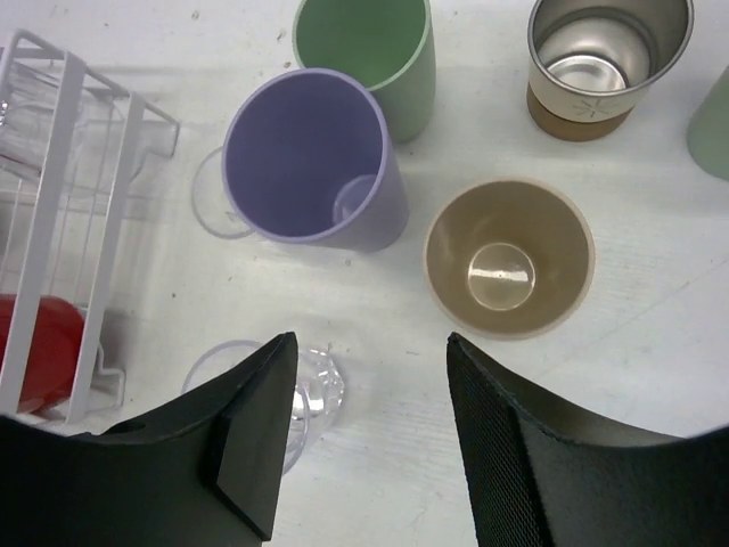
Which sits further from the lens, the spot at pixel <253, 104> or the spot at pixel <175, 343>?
the spot at pixel <175, 343>
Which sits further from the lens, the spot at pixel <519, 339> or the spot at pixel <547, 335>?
the spot at pixel <547, 335>
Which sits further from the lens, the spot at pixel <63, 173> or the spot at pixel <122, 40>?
the spot at pixel <122, 40>
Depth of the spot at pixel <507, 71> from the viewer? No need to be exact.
320 millimeters
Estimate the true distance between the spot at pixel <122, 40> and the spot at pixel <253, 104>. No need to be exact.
286 millimeters
